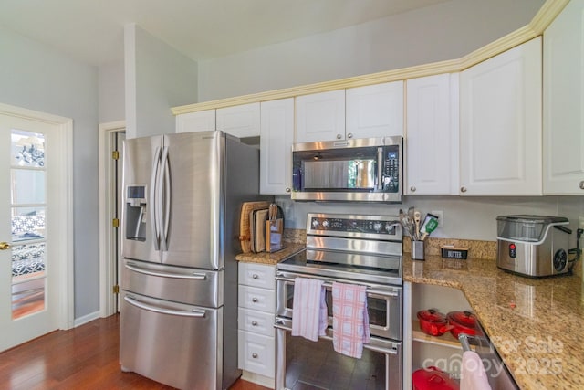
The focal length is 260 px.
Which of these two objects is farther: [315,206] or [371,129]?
[315,206]

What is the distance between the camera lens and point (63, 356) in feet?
7.43

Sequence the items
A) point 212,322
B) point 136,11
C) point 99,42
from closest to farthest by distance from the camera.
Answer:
1. point 212,322
2. point 136,11
3. point 99,42

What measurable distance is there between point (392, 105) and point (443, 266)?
1.14 metres

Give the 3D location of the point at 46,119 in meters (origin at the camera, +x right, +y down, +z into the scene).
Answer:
(-2.38, -0.74, 2.58)

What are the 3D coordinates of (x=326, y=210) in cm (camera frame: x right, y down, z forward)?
(30, 14, 235)

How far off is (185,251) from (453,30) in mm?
2571

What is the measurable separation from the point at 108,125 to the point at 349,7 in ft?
9.01

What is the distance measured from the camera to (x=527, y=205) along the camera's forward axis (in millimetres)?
1778

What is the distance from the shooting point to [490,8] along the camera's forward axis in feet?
6.31

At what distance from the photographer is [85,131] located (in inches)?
114

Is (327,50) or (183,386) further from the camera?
(327,50)

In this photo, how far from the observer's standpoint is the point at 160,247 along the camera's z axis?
189 centimetres

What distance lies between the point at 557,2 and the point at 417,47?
1.03 metres

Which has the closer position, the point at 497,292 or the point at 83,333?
the point at 497,292

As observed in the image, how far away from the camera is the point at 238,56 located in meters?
2.80

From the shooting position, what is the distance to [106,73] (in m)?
3.00

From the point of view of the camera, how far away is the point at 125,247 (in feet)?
6.67

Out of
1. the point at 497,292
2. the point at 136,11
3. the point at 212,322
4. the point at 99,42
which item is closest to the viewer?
the point at 497,292

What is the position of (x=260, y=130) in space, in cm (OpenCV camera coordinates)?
(-27, -56, 228)

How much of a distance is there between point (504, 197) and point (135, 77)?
3013mm

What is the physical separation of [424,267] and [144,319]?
6.55 feet

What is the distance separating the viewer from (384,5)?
206cm
